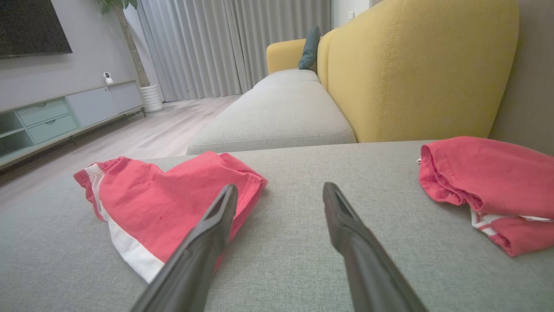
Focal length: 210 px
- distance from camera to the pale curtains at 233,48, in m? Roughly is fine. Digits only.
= 3.5
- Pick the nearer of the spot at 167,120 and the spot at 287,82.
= spot at 287,82
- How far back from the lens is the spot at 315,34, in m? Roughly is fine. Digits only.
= 2.1
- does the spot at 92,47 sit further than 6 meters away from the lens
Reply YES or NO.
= NO
